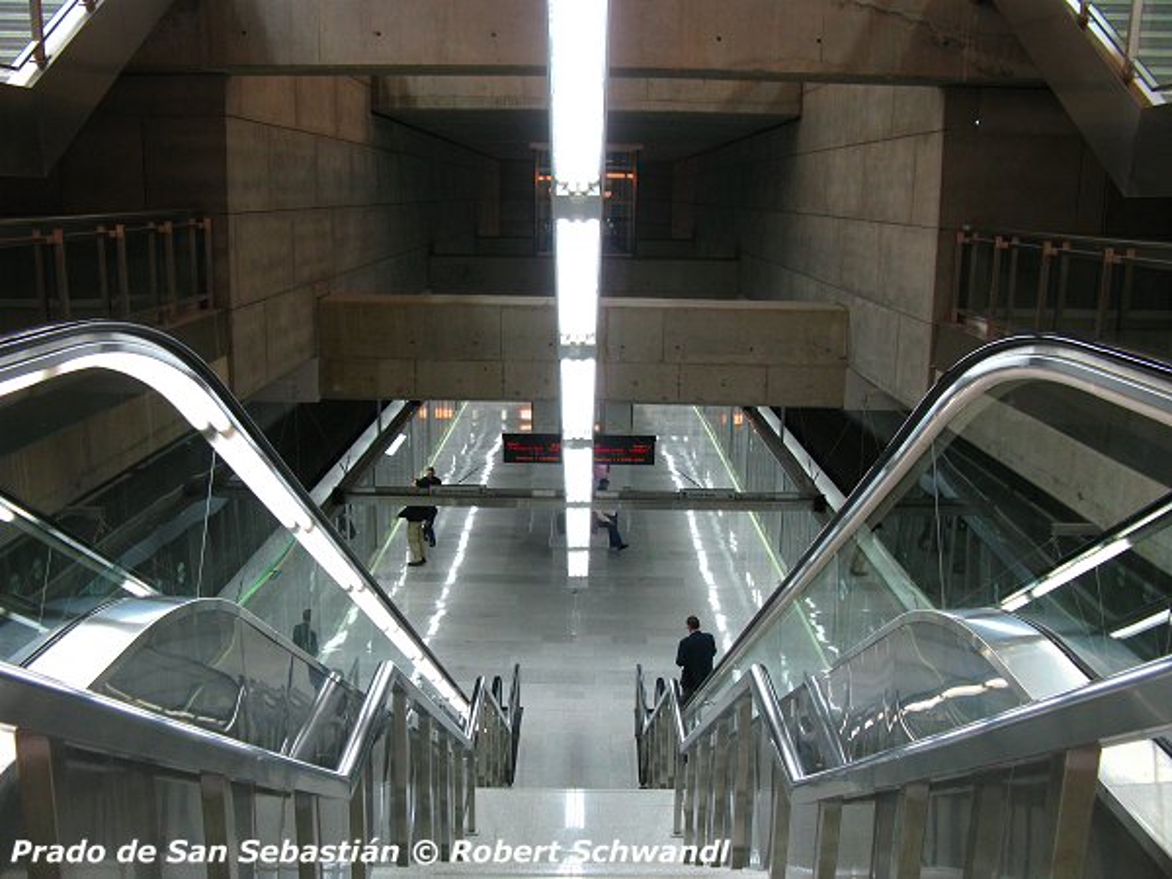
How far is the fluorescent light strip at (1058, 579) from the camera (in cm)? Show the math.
Edges: (1001, 608), (1128, 539)
True size ≈ 35.8 cm
Size in pixels = √((1128 − 1001)² + (608 − 539)²) = 145 px
Focal length ≈ 1190 px
Distance = focal length × true size ÷ size in pixels = 1190 × 35.8 ÷ 145 = 293.8 cm
